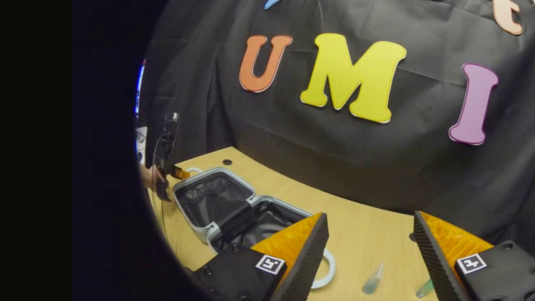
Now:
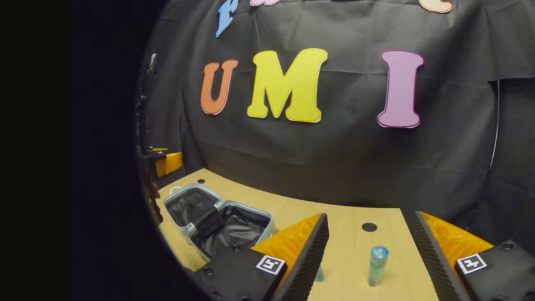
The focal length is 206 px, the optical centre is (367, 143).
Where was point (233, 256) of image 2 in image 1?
on the gripper
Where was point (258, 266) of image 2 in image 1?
on the gripper
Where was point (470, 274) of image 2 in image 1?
on the gripper
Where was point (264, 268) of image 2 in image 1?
on the gripper
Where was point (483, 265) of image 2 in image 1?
on the gripper
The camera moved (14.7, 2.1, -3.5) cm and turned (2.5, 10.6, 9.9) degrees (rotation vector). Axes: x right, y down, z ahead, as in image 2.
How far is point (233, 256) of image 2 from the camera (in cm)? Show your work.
In image 1: it moves with the camera, so can't triangulate
Estimated depth: about 6.5 cm
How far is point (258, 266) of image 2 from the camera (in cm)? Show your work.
In image 1: it moves with the camera, so can't triangulate
Estimated depth: about 6.3 cm
